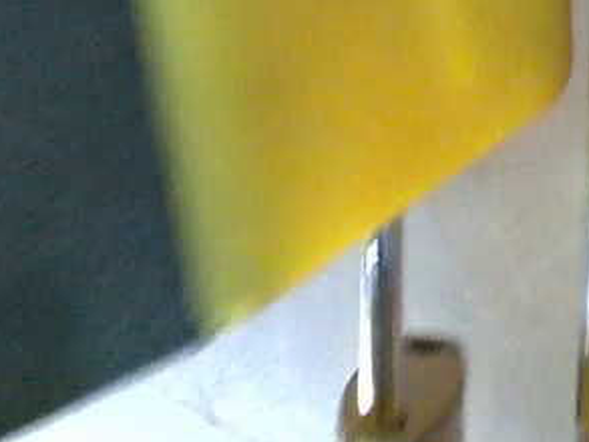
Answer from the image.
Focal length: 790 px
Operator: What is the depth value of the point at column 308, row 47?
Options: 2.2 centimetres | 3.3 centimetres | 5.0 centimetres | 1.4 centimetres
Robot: 5.0 centimetres
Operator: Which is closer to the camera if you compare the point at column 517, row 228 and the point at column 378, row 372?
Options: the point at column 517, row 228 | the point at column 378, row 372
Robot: the point at column 378, row 372
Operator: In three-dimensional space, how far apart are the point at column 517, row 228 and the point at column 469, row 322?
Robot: 1.7 centimetres
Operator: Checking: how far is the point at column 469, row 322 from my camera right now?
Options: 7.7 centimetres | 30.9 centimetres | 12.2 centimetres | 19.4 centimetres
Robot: 12.2 centimetres
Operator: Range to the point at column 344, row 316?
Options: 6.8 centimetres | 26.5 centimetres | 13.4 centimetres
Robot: 13.4 centimetres
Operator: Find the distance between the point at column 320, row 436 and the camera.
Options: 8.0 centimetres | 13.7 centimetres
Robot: 13.7 centimetres
